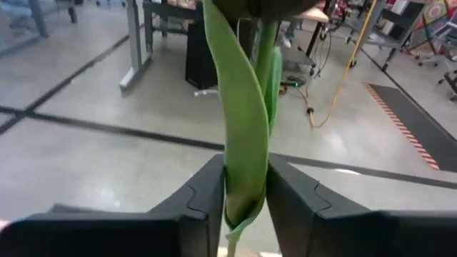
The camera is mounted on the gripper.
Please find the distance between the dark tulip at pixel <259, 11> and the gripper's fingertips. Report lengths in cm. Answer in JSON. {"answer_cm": 6.5}
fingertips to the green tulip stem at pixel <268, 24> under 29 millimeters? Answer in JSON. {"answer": false}
